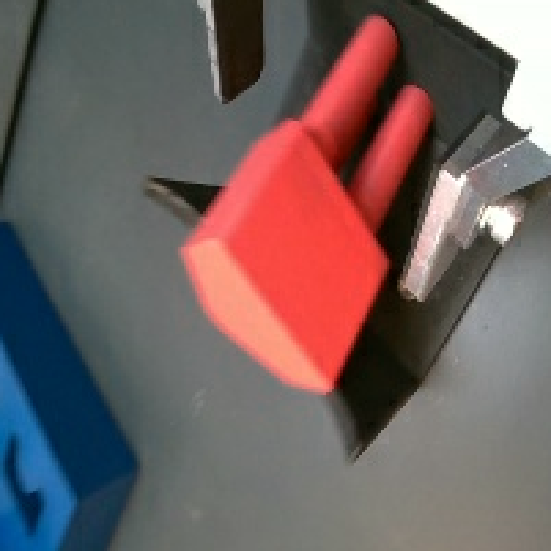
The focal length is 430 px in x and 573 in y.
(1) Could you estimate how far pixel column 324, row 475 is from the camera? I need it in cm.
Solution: Its depth is about 22.9 centimeters.
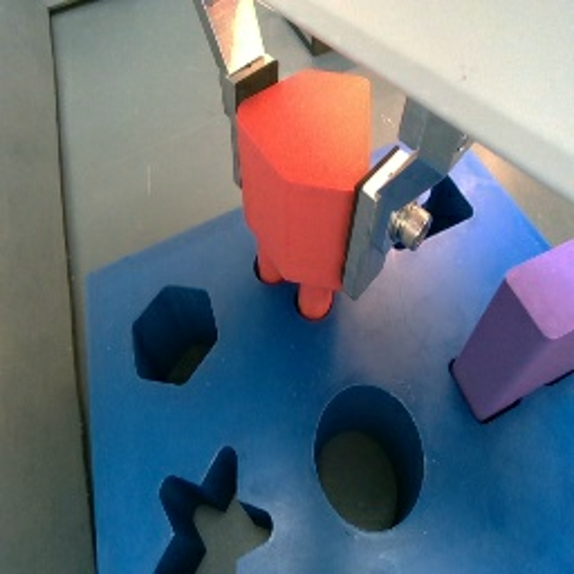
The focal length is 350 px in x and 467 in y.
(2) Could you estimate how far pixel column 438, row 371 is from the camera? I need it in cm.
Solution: Its depth is about 15.1 centimeters.
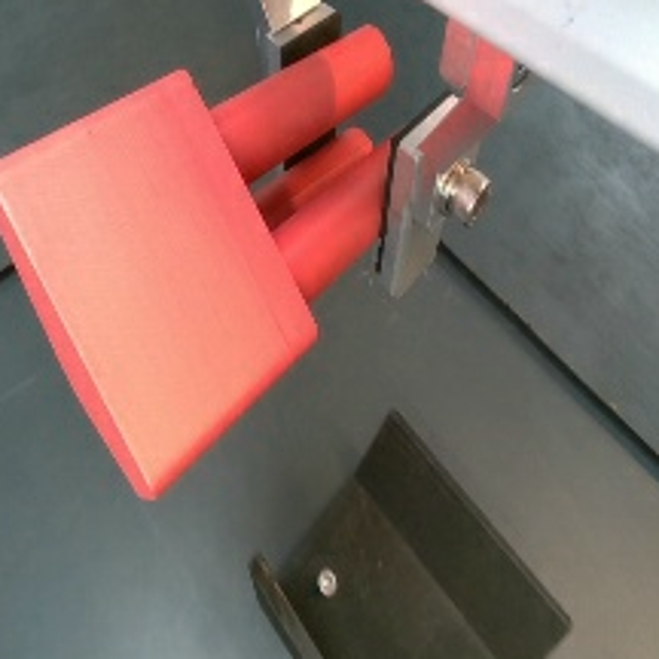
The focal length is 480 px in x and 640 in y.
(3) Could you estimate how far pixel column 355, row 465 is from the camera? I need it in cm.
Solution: Its depth is about 30.2 centimeters.
